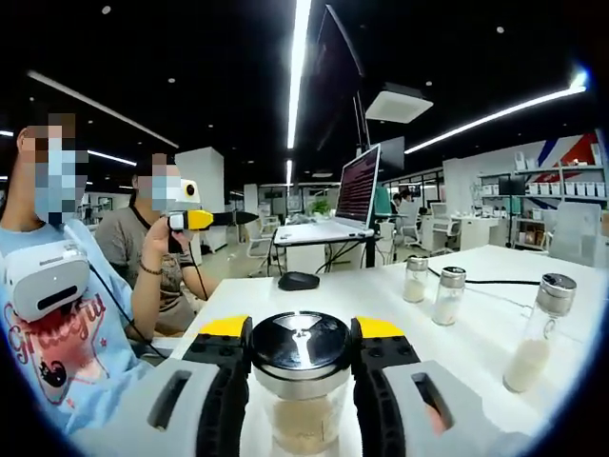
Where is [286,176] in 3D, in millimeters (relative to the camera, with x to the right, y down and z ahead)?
(-409, -1331, 5113)

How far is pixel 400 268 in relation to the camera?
0.558 metres

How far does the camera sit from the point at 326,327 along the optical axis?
3.94 inches

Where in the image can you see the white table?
(476, 333)

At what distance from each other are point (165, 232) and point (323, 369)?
0.379 m

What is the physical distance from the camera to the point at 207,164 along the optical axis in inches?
148.71

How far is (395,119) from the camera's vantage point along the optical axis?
285.2 centimetres

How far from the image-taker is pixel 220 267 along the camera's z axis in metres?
3.012

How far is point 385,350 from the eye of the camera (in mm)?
66

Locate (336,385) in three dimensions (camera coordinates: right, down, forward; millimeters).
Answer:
(17, 77, 76)

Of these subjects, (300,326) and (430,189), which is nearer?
(300,326)

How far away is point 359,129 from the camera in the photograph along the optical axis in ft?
2.176

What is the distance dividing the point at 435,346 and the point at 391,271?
350 millimetres

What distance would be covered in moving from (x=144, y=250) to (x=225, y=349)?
387 millimetres

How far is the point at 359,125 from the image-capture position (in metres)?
0.659

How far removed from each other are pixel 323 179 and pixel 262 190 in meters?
1.612

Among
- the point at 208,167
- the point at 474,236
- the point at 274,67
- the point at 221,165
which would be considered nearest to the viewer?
the point at 274,67

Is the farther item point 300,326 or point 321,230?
point 321,230
